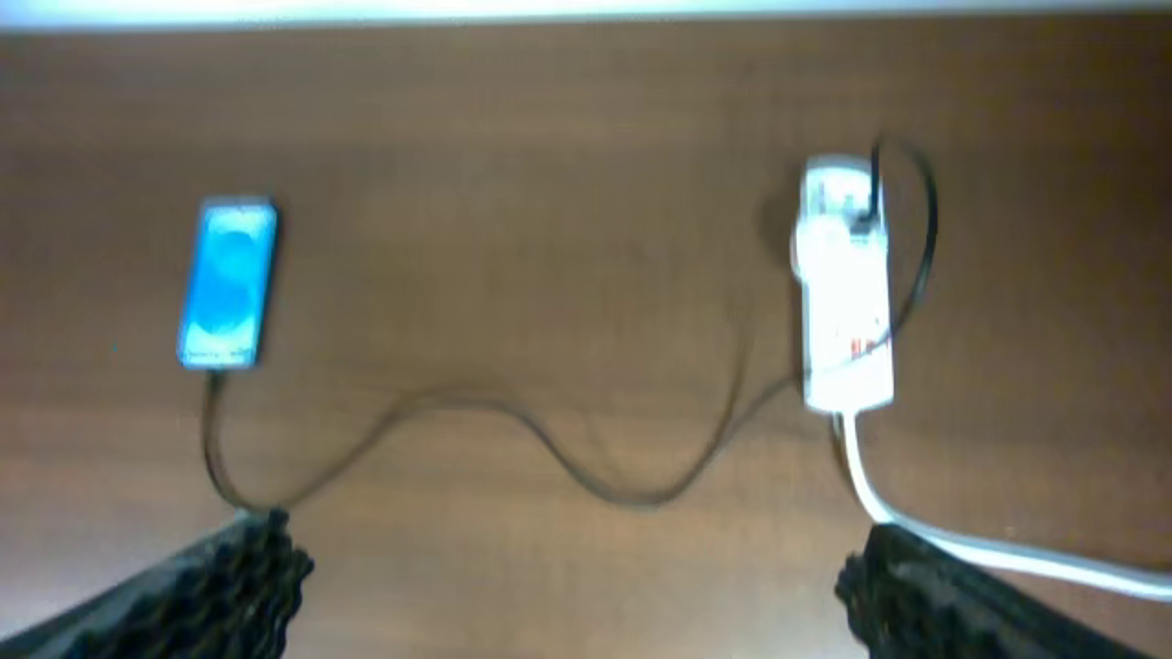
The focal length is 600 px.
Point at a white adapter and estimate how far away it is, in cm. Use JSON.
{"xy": [839, 231], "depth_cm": 46.3}
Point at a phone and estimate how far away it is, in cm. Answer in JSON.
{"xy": [238, 220], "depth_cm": 56.8}
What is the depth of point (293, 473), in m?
0.503
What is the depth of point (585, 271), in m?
0.534
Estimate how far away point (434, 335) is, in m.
0.529
